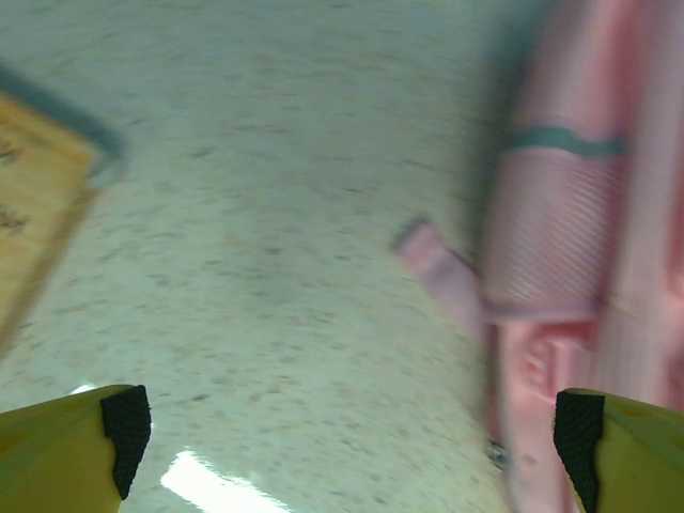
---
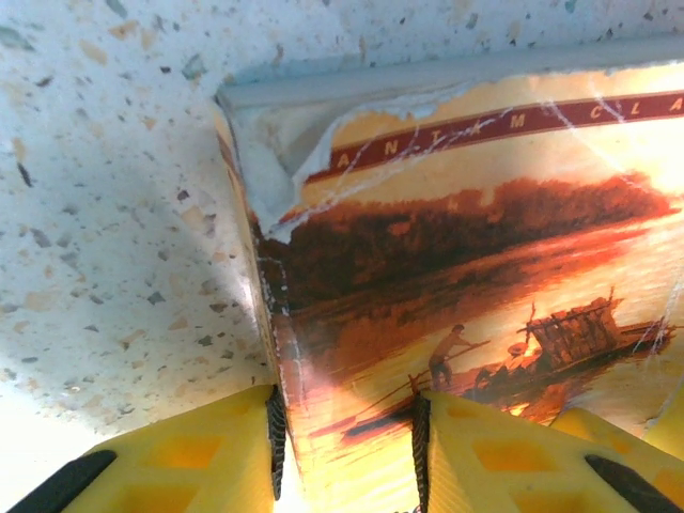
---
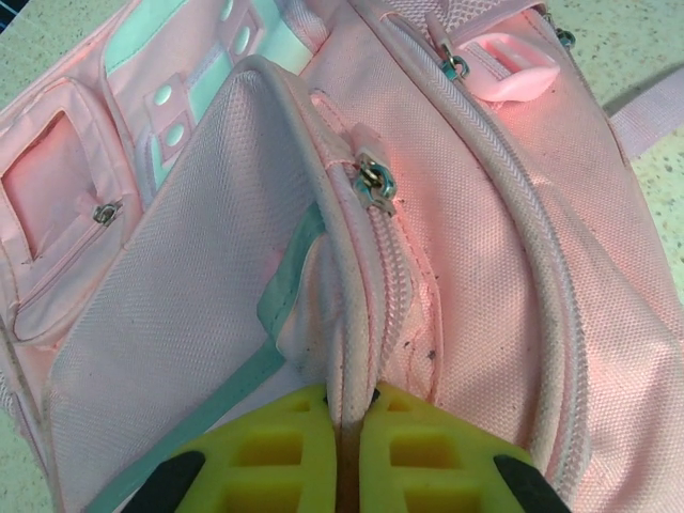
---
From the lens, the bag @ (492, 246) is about 0.100 metres away.
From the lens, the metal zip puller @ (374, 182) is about 0.095 metres away.
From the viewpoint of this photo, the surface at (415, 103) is 0.127 metres away.
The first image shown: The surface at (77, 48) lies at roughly 0.193 metres from the camera.
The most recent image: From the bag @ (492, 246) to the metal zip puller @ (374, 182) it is 0.032 metres.
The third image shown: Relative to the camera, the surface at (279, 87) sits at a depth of 0.109 metres.
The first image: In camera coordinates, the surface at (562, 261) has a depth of 0.187 metres.
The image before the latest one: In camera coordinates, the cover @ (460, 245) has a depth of 0.069 metres.
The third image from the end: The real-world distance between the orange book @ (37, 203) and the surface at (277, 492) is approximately 0.173 metres.
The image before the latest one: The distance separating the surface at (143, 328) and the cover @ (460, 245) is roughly 0.059 metres.
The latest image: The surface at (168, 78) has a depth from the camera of 0.228 metres.
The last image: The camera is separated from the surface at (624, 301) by 0.108 metres.
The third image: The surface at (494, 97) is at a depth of 0.144 metres.
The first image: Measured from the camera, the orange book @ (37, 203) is 0.171 metres away.
